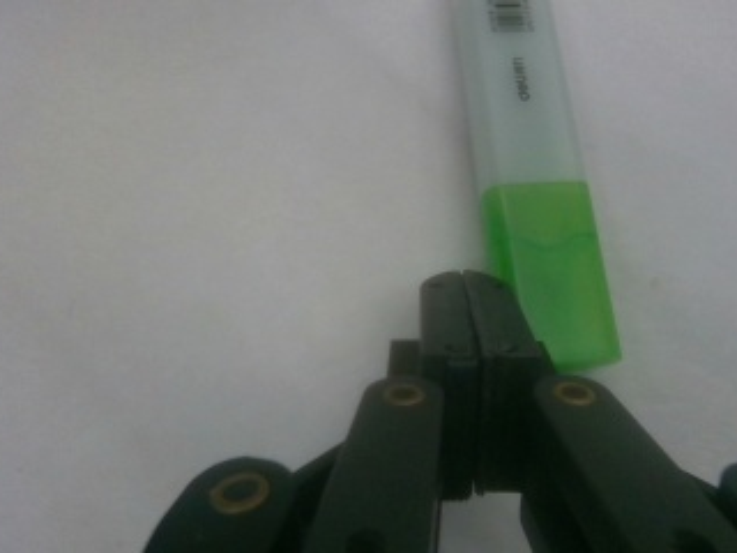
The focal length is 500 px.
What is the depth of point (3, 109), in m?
0.13
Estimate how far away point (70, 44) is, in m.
0.14
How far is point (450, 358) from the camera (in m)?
0.07
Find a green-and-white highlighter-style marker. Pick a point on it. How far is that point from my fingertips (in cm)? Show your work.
Where the fingertips would meet: at (455, 315), depth ≈ 11.2 cm
Green-and-white highlighter-style marker: at (540, 226), depth ≈ 11.3 cm
Ahead = object depth − fingertip depth = 11.3 − 11.2 = 0.1 cm
Right of the fingertips ≈ 1.9 cm
Down from the fingertips ≈ -2.0 cm
Distance = √(ahead² + right² + down²) = √(0.1² + 1.9² + (-2.0)²) = 2.8 cm
